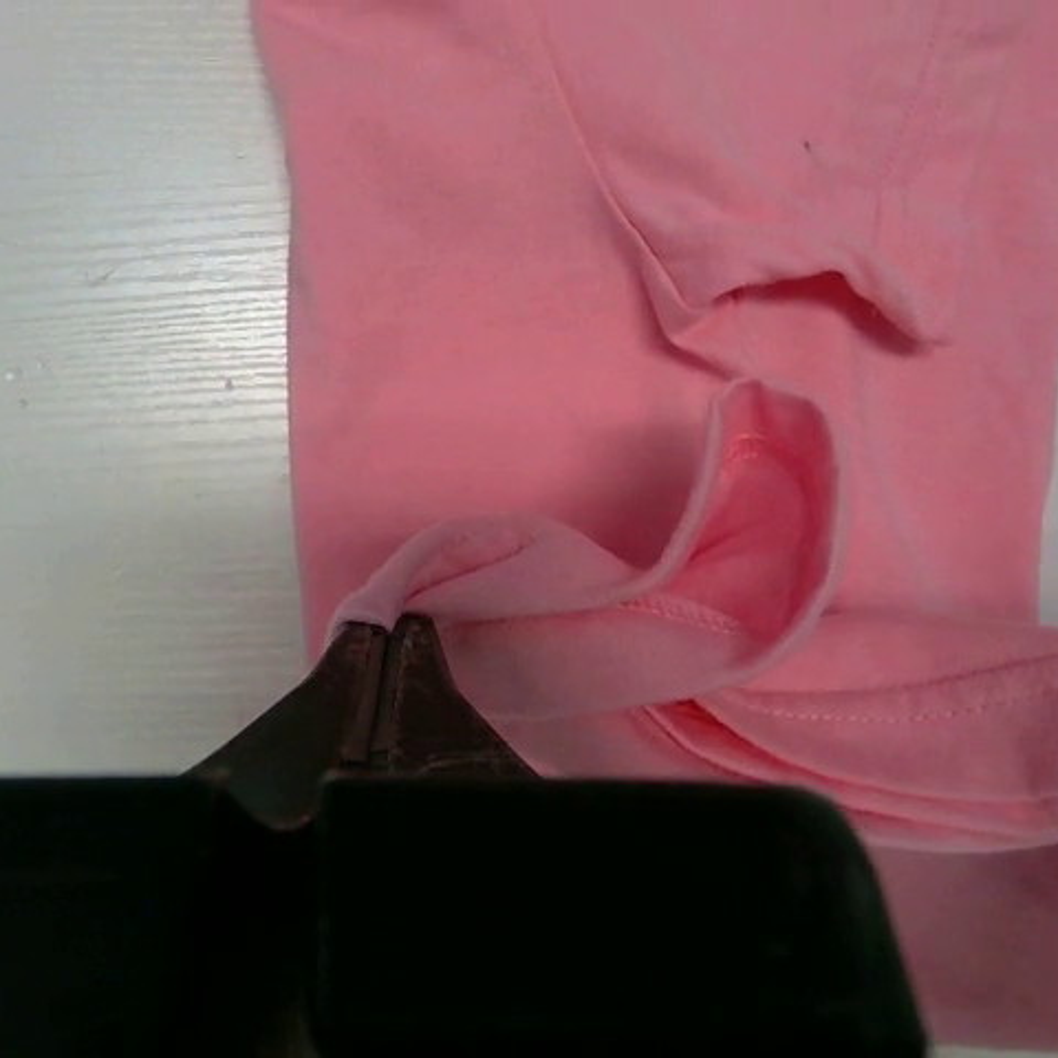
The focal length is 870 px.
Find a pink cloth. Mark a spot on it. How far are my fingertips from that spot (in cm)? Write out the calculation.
Where the fingertips would meet: at (392, 635), depth ≈ 14.9 cm
Pink cloth: at (684, 292), depth ≈ 21.0 cm
Forward = object depth - fingertip depth = 21.0 - 14.9 = 6.1 cm
Right of the fingertips ≈ 6.9 cm
Down from the fingertips ≈ -7.7 cm
Total distance = √(forward² + right² + down²) = √(6.1² + 6.9² + (-7.7)²) = 12.0 cm
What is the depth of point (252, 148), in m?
0.209
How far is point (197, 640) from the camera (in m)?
0.221
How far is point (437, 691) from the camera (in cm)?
10.6
